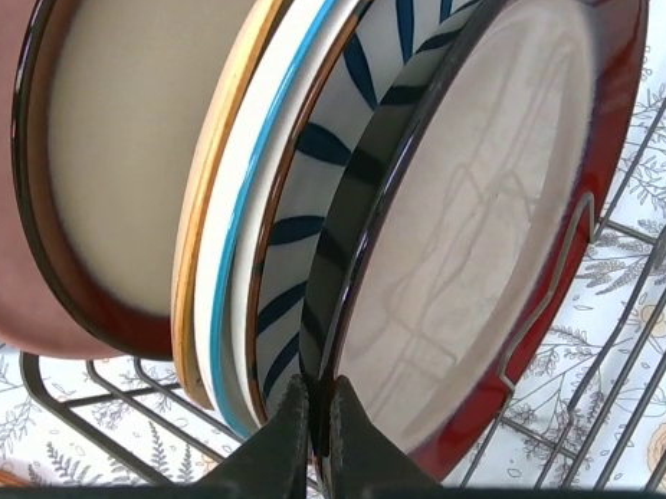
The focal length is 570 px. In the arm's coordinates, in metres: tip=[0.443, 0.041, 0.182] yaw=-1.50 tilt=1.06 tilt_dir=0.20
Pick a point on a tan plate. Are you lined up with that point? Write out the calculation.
Tan plate: at (268, 10)
Spot straight below the gripper: (395, 400)
Error right in the image ≈ -0.002 m
Error up in the image ≈ 0.081 m
Image right, in the arm's axes = (cos(yaw), sin(yaw)) = (cos(-1.50), sin(-1.50)) = (0.071, -0.997)
Image up, in the arm's axes = (-sin(yaw), cos(yaw)) = (0.997, 0.071)
Move = error right × image right + error up × image up = -0.002 × (0.071, -0.997) + 0.081 × (0.997, 0.071) = (0.081, 0.008) m
New position = tip + move = (0.443, 0.041) + (0.081, 0.008) = (0.524, 0.049) m
Length of the move = √(0.081² + 0.008²) = 0.081 m
Lined up (within 0.02 m)? 0.081 ≥ 0.02, so no
